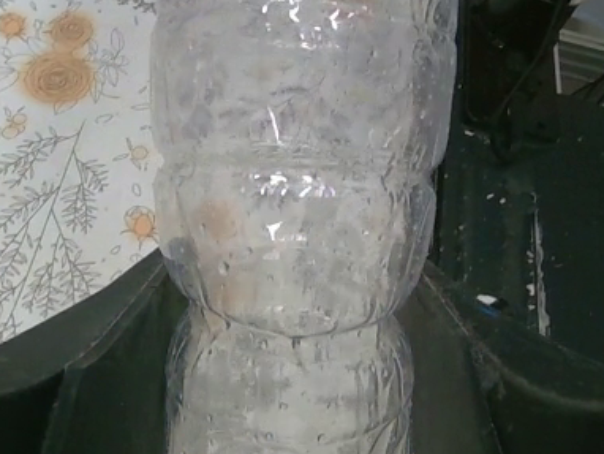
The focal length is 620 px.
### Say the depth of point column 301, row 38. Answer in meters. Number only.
0.095

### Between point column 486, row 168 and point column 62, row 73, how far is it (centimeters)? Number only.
28.5

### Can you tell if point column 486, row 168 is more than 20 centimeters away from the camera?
Yes.

